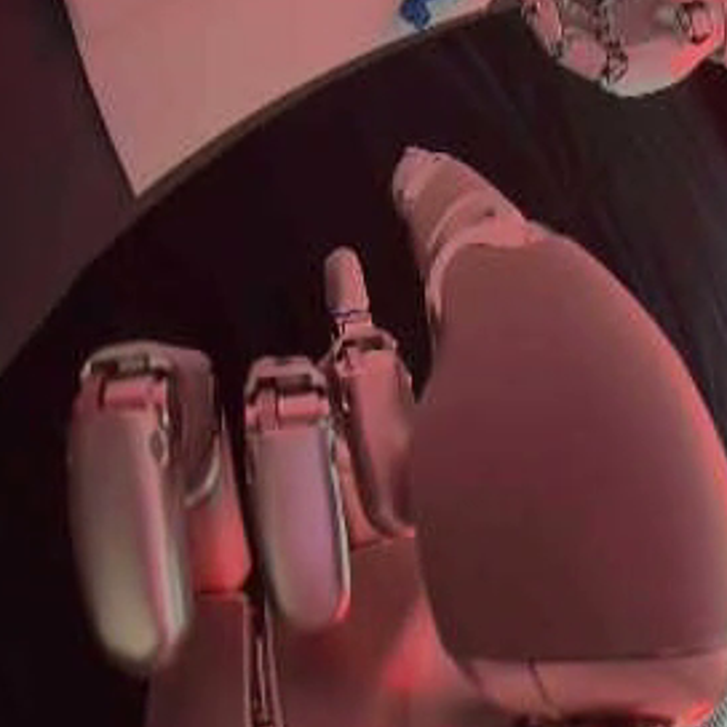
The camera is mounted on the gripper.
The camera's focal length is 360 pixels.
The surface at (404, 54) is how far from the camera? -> I'd say 30.5 centimetres.
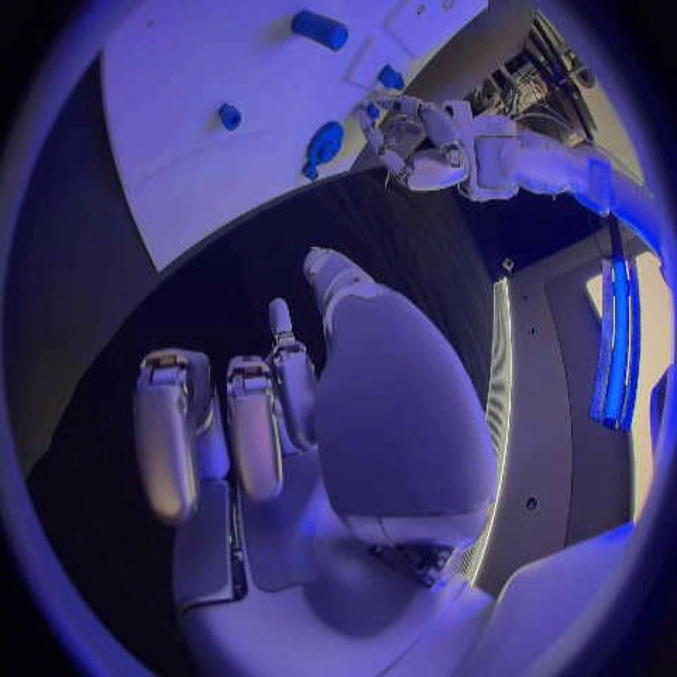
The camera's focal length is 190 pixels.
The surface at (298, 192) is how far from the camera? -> I'd say 30.1 centimetres.
